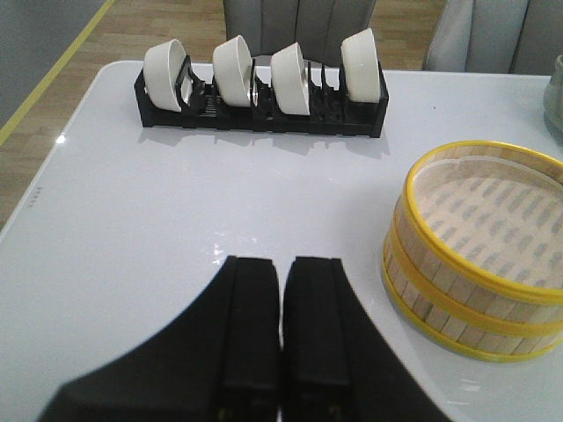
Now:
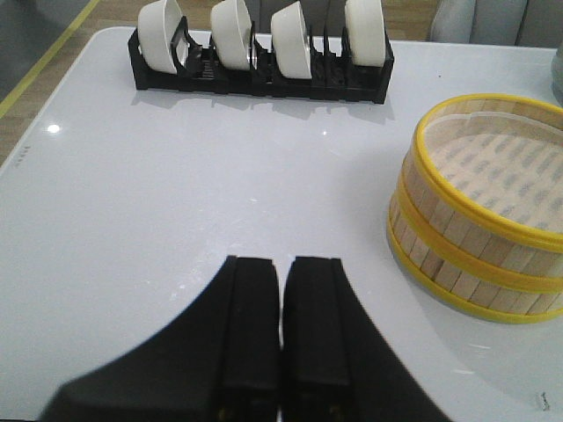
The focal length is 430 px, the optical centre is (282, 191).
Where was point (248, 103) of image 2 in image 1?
[249, 138]
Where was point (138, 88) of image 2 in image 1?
[144, 125]
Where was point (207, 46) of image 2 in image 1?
[210, 81]
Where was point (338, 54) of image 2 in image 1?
[335, 88]
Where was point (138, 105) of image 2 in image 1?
[144, 143]
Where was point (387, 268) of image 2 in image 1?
[381, 307]
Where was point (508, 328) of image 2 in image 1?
[495, 367]
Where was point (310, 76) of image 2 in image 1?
[308, 113]
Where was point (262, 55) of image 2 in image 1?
[262, 91]
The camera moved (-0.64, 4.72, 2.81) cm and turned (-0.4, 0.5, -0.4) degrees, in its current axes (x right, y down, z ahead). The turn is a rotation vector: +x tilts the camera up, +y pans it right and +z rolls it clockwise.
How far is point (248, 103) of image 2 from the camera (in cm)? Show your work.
Match in image 1: (249, 138)
Lens distortion: small
With the camera's turn undone = (249, 138) rotated by (0.4, -0.5, 0.4) degrees = (246, 135)
Disparity in y = 135 - 103 = 32 px
Pixels from centre = 135 - 191 = -56 px
Depth = (focal length * move down - pixels from centre * move ahead) / disparity = (430 * 4.72 - (-56) * 2.81) / 32 = (2029.6 - (-157.36)) / 32 = 2186.96 / 32 = 68.3 cm
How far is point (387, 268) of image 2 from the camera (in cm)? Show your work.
Match in image 1: (381, 307)
Lens distortion: small
With the camera's turn undone = (381, 307) rotated by (0.4, -0.5, 0.4) degrees = (376, 304)
Disparity in y = 304 - 268 = 36 px
Pixels from centre = 304 - 191 = 113 px
Depth = (focal length * move down - pixels from centre * move ahead) / disparity = (430 * 4.72 - 113 * 2.81) / 36 = (2029.6 - 317.53) / 36 = 1712.07 / 36 = 47.6 cm
